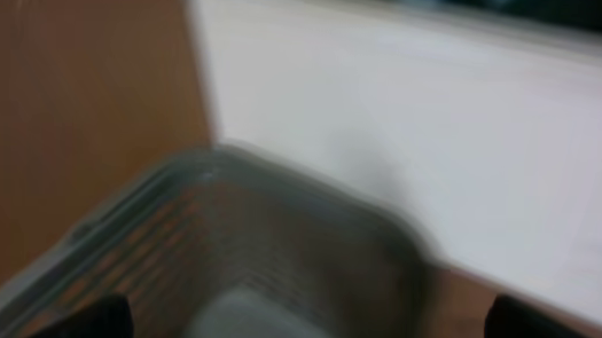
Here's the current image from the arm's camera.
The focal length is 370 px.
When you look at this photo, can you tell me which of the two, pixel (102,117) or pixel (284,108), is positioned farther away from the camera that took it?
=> Pixel (284,108).
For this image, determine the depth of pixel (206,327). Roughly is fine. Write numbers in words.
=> Five hundred twenty-two millimetres.
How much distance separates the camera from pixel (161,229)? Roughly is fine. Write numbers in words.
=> Four hundred seven millimetres.
